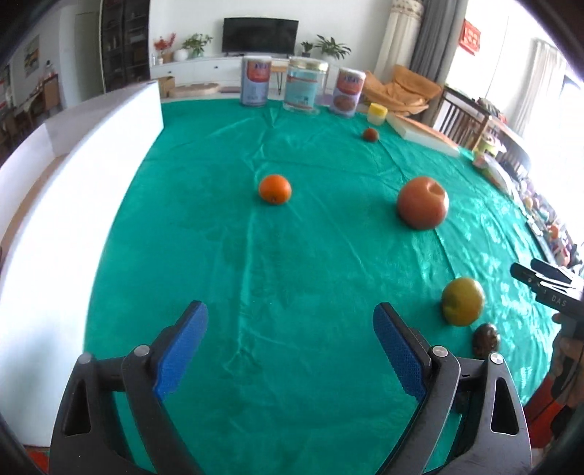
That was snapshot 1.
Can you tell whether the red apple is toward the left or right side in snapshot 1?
right
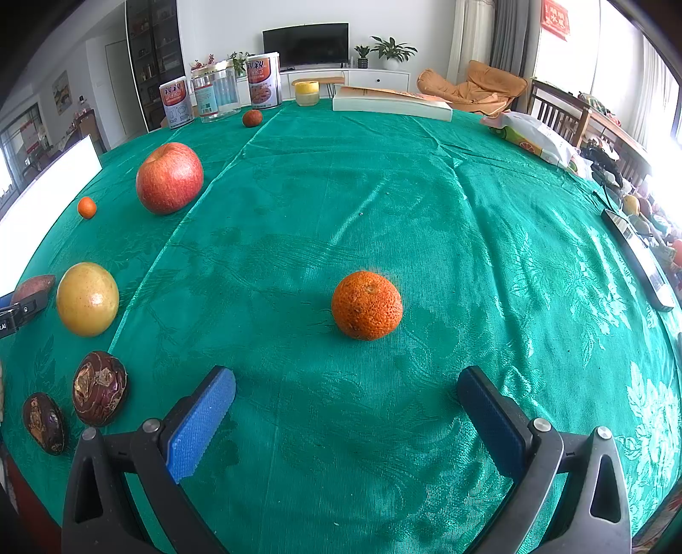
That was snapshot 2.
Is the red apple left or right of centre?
left
